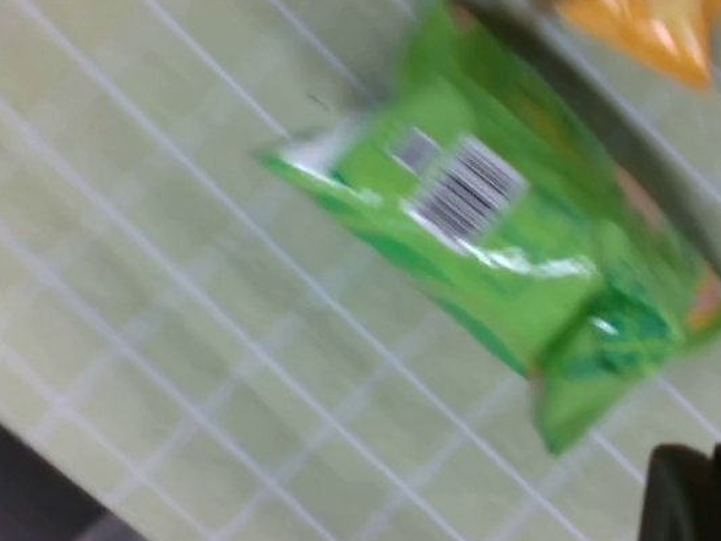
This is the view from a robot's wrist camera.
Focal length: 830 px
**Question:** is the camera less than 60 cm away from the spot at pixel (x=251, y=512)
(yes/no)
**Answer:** yes

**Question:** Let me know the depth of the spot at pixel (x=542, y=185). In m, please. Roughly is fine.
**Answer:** 0.32 m

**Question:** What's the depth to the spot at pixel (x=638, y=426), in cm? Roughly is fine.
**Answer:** 41 cm

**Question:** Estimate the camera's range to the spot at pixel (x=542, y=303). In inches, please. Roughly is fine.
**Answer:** 13 in

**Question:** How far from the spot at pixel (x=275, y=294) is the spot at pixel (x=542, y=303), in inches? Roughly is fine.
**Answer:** 6 in

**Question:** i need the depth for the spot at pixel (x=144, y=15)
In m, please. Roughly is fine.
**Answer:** 0.41 m

